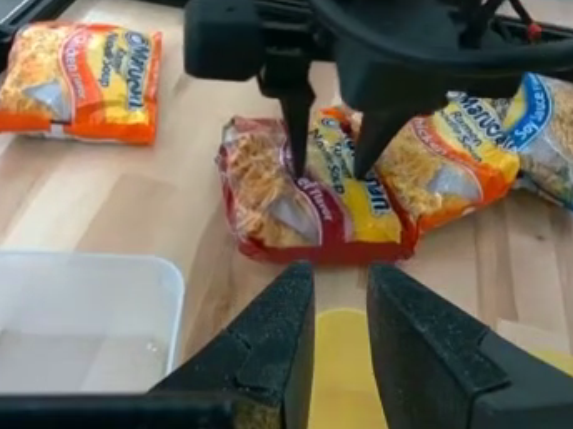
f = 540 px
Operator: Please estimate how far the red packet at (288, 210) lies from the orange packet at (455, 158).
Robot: 12.4 centimeters.
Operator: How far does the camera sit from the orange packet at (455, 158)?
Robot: 36.4 centimeters.
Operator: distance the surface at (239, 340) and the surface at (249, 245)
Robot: 25.3 centimeters.
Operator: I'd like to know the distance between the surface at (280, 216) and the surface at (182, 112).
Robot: 15.4 centimeters.
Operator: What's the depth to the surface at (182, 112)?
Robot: 42.6 centimeters.
